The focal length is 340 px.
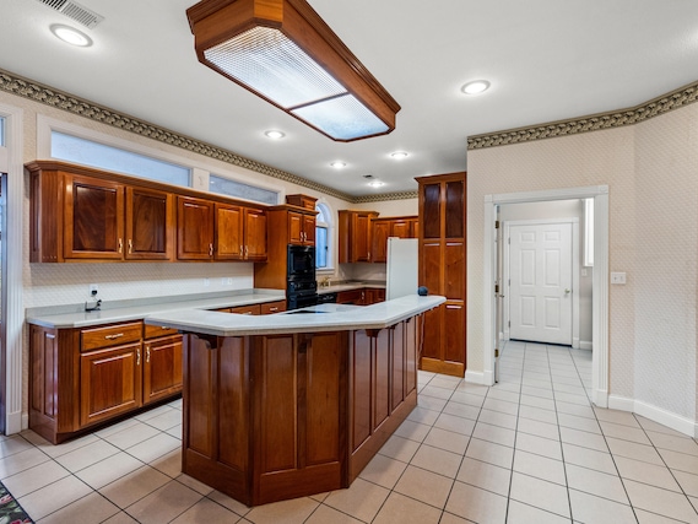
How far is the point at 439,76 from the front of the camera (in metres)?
2.70

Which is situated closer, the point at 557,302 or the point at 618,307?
the point at 618,307

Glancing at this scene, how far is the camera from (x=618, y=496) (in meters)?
2.12

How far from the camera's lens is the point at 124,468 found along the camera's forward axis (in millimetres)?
2250

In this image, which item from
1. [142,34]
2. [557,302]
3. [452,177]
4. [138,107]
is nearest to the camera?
[142,34]

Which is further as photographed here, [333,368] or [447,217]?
[447,217]

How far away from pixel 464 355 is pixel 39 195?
460 centimetres

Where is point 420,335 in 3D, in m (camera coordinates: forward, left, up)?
(4.49, -0.92, -0.97)

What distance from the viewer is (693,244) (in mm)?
2900

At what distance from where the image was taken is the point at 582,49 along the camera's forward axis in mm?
2389

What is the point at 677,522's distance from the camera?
6.26ft

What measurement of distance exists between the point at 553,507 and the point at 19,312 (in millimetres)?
4055

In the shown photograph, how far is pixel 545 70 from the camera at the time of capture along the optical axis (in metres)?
2.64

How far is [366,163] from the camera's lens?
16.6 ft

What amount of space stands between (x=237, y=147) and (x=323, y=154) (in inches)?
44.3

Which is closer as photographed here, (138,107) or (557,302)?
(138,107)

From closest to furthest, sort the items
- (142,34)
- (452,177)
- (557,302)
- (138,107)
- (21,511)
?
(21,511)
(142,34)
(138,107)
(452,177)
(557,302)

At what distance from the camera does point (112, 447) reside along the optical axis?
8.23 ft

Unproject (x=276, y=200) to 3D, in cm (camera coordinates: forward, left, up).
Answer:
(538, 117, 98)

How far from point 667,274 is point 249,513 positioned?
378 centimetres

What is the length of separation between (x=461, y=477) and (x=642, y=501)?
1011mm

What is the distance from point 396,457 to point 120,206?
3204mm

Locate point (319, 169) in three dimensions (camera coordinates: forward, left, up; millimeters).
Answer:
(5395, 484, 1471)
